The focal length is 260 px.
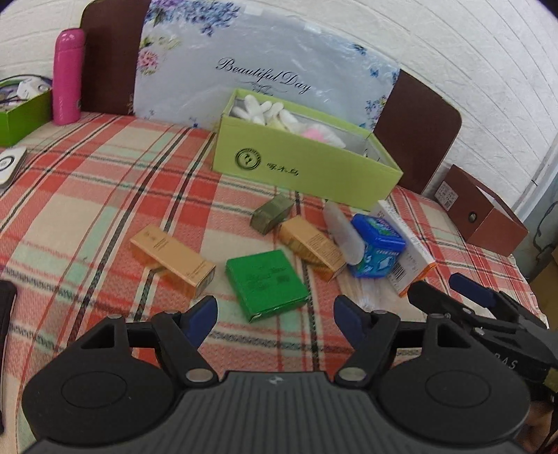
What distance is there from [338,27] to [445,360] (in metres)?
0.516

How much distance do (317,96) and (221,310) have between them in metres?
0.408

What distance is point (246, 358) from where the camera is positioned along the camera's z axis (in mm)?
191

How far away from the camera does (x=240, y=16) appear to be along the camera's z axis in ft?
1.045

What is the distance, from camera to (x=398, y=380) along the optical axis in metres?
0.054

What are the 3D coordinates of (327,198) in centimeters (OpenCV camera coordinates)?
(8.2, -5.8, 39.4)

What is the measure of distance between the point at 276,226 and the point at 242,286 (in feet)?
0.363

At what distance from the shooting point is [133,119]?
40.8 cm

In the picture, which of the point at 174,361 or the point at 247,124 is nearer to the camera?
the point at 174,361

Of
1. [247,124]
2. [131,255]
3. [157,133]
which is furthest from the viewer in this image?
[157,133]

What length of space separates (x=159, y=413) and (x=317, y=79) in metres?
0.496

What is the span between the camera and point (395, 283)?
0.305 metres

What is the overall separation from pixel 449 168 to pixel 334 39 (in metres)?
0.442

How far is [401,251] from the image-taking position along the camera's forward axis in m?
0.292

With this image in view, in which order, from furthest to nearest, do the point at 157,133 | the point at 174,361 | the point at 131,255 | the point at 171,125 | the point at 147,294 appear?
the point at 171,125 → the point at 157,133 → the point at 131,255 → the point at 147,294 → the point at 174,361

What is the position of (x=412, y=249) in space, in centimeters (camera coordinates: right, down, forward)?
(16.3, 1.6, 27.7)

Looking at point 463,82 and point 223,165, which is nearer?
point 223,165

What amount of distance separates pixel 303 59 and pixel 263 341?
17.36 inches

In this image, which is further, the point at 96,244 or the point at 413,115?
the point at 413,115

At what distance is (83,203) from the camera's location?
0.781ft

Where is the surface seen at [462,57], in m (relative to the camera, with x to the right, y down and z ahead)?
(0.414, -0.396, 0.352)

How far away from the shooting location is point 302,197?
1.235ft

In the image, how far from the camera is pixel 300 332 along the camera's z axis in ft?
0.733
